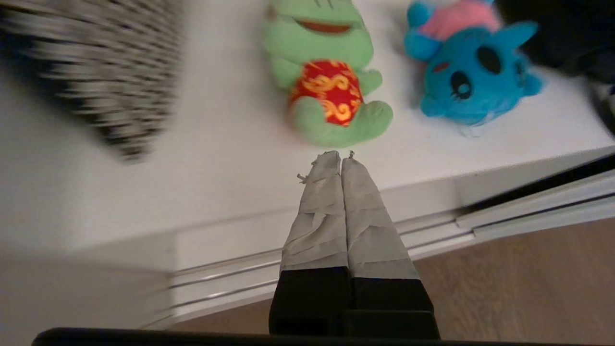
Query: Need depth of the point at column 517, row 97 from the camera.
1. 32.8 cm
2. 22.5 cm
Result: 1. 32.8 cm
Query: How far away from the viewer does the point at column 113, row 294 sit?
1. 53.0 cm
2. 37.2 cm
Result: 2. 37.2 cm
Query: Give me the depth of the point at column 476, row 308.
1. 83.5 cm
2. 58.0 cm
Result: 1. 83.5 cm
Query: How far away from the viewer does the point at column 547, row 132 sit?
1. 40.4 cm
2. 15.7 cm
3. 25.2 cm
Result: 1. 40.4 cm
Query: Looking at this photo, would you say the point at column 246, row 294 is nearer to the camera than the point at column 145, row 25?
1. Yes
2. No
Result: 2. No
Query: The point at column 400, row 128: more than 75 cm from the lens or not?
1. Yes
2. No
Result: 2. No
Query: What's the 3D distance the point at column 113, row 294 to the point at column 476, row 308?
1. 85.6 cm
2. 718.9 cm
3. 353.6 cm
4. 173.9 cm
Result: 1. 85.6 cm
